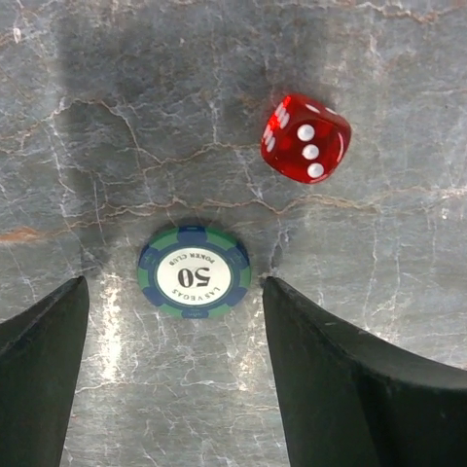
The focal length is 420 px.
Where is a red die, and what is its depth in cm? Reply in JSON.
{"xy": [304, 145], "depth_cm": 10.4}
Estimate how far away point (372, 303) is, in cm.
15.4
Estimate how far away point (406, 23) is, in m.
0.103
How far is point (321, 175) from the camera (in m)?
0.108
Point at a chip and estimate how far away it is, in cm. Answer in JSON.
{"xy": [193, 268], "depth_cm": 14.6}
